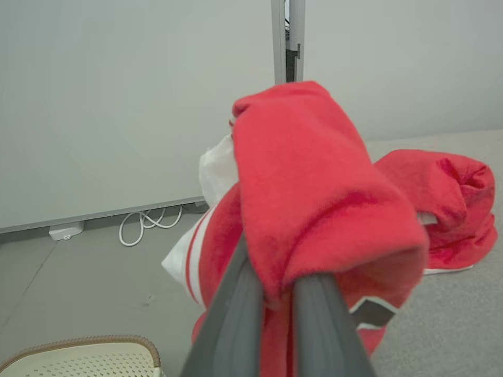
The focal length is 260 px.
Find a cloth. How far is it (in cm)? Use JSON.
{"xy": [444, 181], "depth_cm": 23.6}
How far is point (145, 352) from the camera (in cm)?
41.9
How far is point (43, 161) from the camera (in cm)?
65.7
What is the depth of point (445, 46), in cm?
68.6
